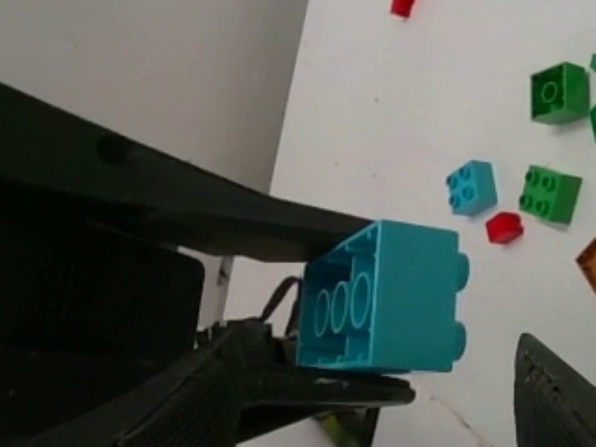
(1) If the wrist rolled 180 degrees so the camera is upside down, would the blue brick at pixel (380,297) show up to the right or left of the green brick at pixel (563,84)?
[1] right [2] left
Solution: [1] right
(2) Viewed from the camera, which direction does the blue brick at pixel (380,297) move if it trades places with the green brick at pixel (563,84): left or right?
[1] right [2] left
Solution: [1] right
